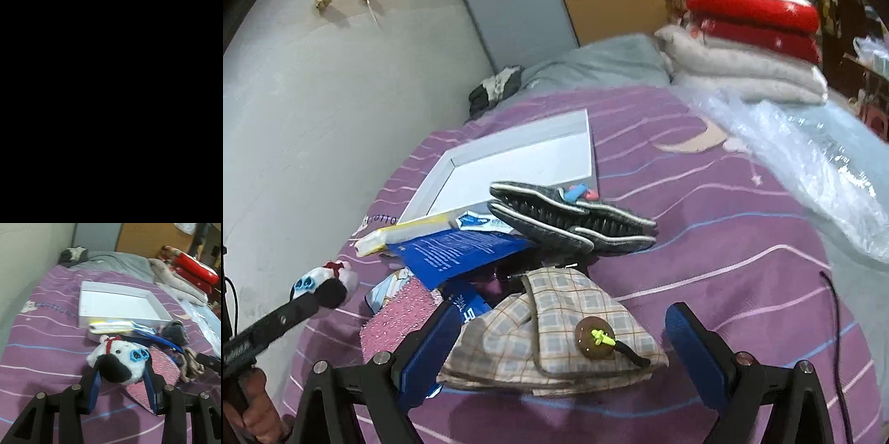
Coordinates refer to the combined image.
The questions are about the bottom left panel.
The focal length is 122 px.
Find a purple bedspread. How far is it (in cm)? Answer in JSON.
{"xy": [44, 352], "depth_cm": 17.1}
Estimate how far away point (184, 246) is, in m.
0.964
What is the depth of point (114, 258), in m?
0.769
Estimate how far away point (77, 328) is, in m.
0.257
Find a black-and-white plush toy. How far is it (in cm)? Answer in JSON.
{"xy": [118, 357], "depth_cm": 11.0}
